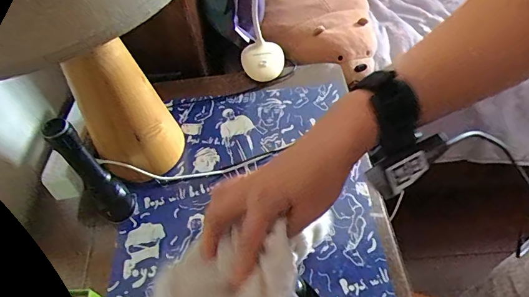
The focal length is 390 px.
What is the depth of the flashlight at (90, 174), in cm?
44.1
